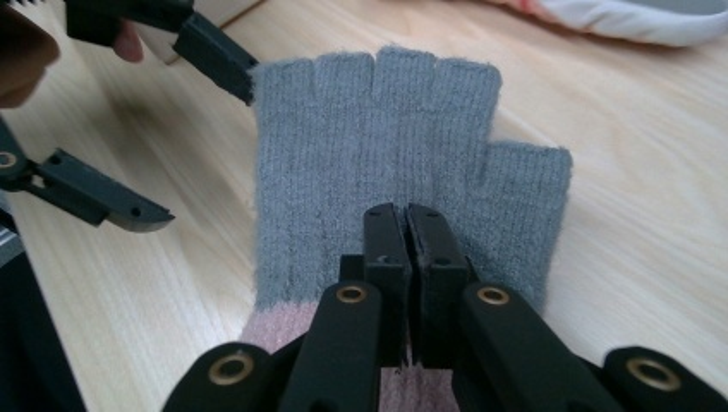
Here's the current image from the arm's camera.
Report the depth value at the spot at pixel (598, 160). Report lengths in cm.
approx. 16.7 cm
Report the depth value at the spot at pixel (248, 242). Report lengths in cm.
approx. 17.7 cm
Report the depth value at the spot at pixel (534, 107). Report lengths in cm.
approx. 18.5 cm
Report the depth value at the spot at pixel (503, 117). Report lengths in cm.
approx. 18.5 cm
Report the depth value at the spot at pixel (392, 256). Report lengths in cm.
approx. 7.8 cm
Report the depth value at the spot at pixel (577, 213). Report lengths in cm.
approx. 15.8 cm
